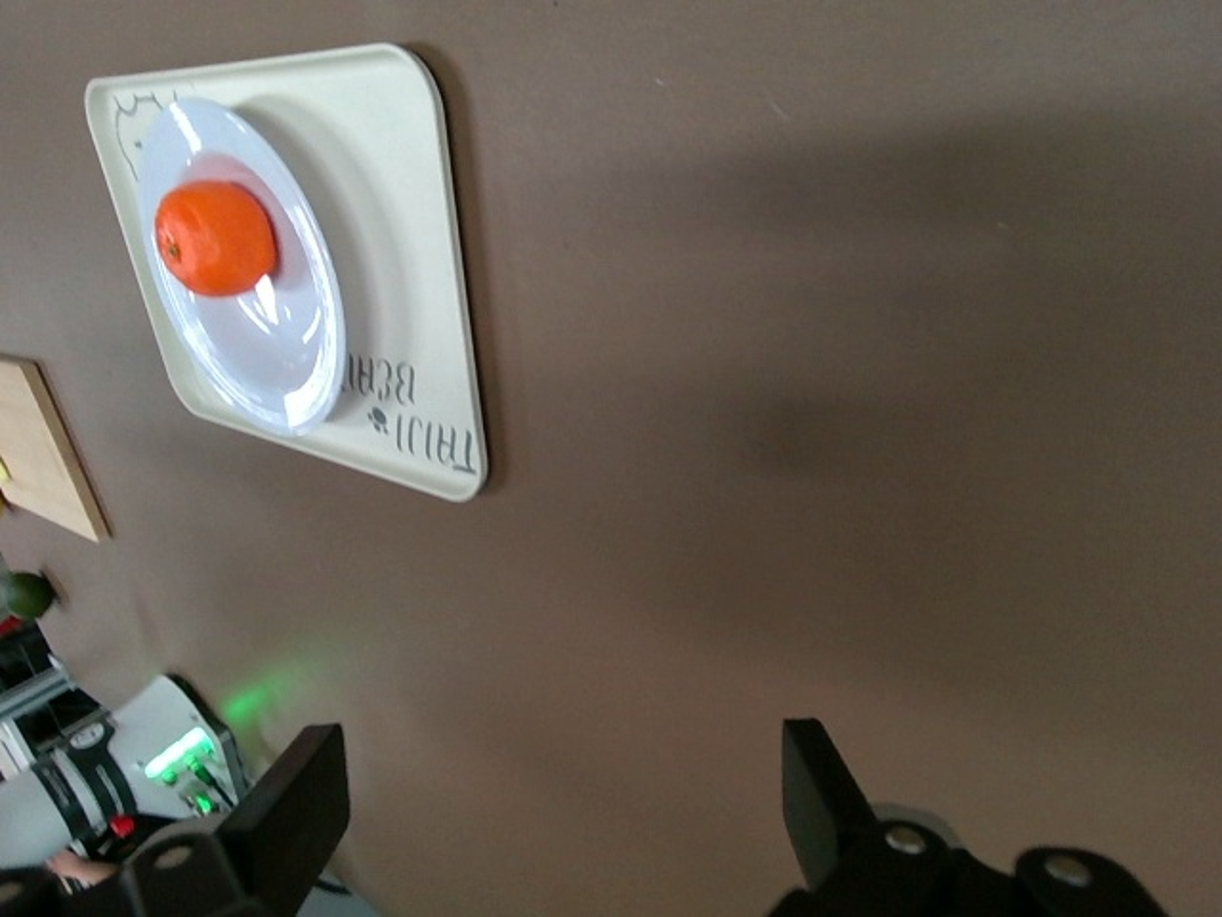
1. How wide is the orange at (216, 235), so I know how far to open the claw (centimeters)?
6.9 centimeters
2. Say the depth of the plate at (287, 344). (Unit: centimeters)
54.4 centimeters
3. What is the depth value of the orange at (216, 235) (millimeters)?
458 millimeters
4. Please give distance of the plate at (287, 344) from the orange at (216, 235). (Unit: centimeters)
10.2 centimeters
